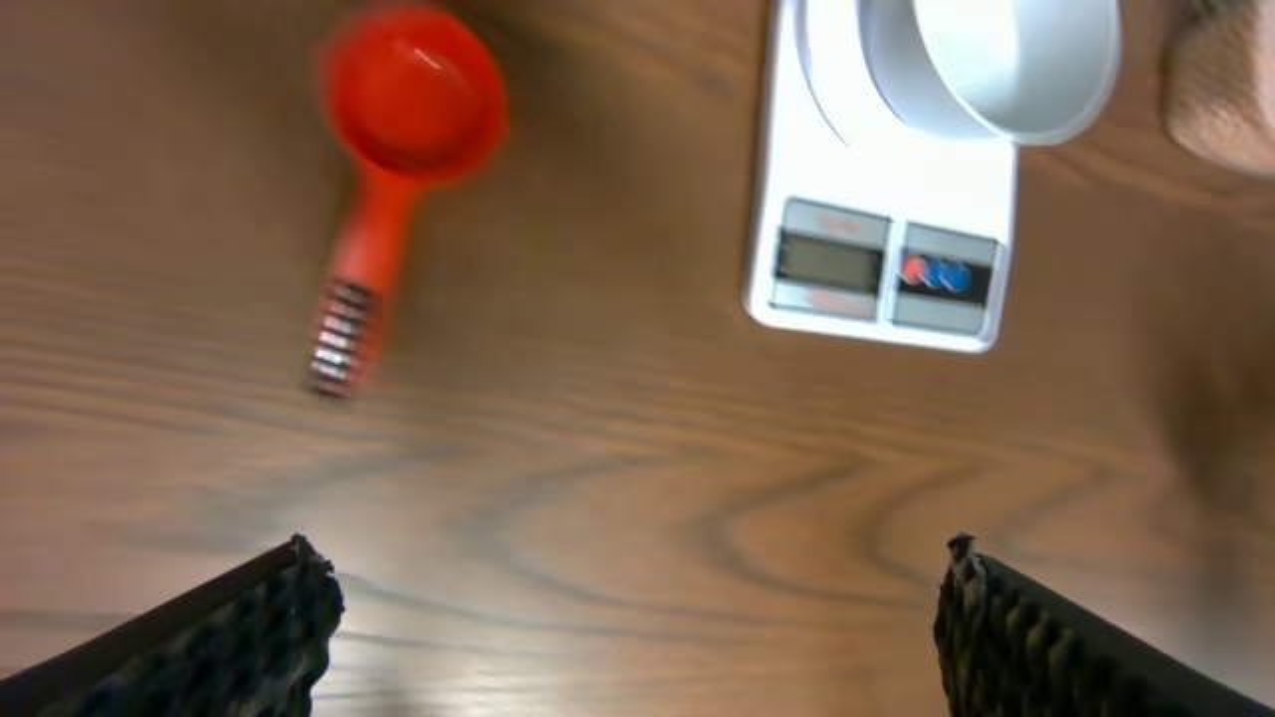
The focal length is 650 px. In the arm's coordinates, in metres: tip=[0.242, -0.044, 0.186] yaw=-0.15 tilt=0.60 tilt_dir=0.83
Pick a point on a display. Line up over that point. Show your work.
Display: at (821, 261)
Where the gripper would land: (473, 447)
Gap right in the picture ≈ 0.163 m
Gap up in the picture ≈ 0.090 m
Picture right, in the arm's axes = (cos(yaw), sin(yaw)) = (cos(-0.15), sin(-0.15)) = (0.989, -0.149)
Picture up, in the arm's axes = (-sin(yaw), cos(yaw)) = (0.149, 0.989)
Move = gap right × picture right + gap up × picture up = 0.163 × (0.989, -0.149) + 0.090 × (0.149, 0.989) = (0.175, 0.065) m
New position = tip + move = (0.242, -0.044) + (0.175, 0.065) = (0.417, 0.021) m
Distance to move = √(0.175² + 0.065²) = 0.187 m
Lined up already (within 0.02 m)? 0.187 ≥ 0.02, so no
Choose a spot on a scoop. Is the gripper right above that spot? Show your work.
Scoop: at (413, 86)
Where the gripper would land: (473, 447)
Gap right in the picture ≈ -0.029 m
Gap up in the picture ≈ 0.153 m
Picture right, in the arm's axes = (cos(yaw), sin(yaw)) = (cos(-0.15), sin(-0.15)) = (0.989, -0.149)
Picture up, in the arm's axes = (-sin(yaw), cos(yaw)) = (0.149, 0.989)
Move = gap right × picture right + gap up × picture up = -0.029 × (0.989, -0.149) + 0.153 × (0.149, 0.989) = (-0.006, 0.156) m
New position = tip + move = (0.242, -0.044) + (-0.006, 0.156) = (0.236, 0.112) m
Distance to move = √((-0.006)² + 0.156²) = 0.156 m
Lined up (within 0.02 m)? 0.156 ≥ 0.02, so no
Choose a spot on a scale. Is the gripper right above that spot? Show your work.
Scale: at (883, 226)
Where the gripper would land: (473, 447)
Gap right in the picture ≈ 0.199 m
Gap up in the picture ≈ 0.111 m
Picture right, in the arm's axes = (cos(yaw), sin(yaw)) = (cos(-0.15), sin(-0.15)) = (0.989, -0.149)
Picture up, in the arm's axes = (-sin(yaw), cos(yaw)) = (0.149, 0.989)
Move = gap right × picture right + gap up × picture up = 0.199 × (0.989, -0.149) + 0.111 × (0.149, 0.989) = (0.213, 0.080) m
New position = tip + move = (0.242, -0.044) + (0.213, 0.080) = (0.455, 0.036) m
Distance to move = √(0.213² + 0.080²) = 0.228 m
Lined up (within 0.02 m)? 0.228 ≥ 0.02, so no
